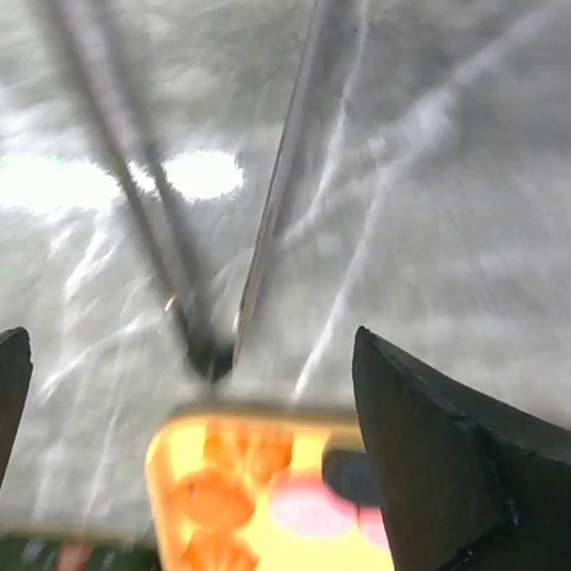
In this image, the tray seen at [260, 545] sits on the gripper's right.
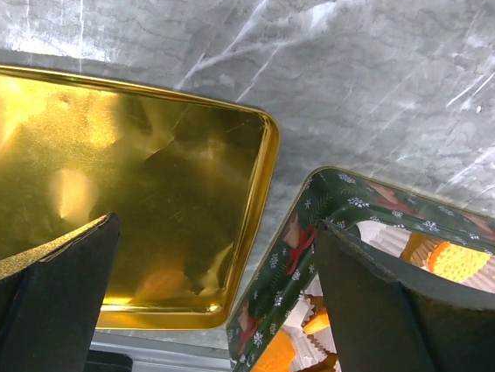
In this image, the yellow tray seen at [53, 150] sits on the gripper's left.
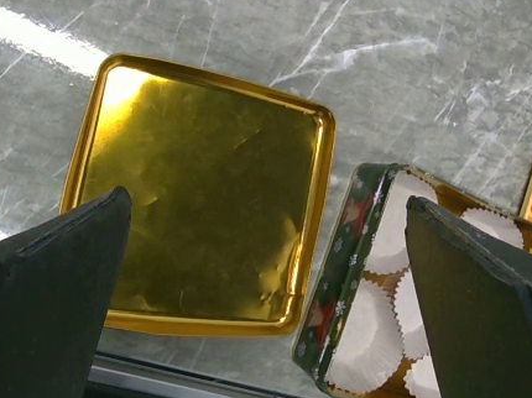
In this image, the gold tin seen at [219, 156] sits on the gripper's left.
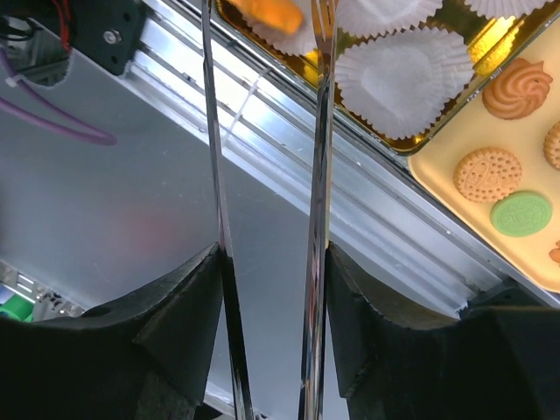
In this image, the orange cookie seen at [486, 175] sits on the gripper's right.
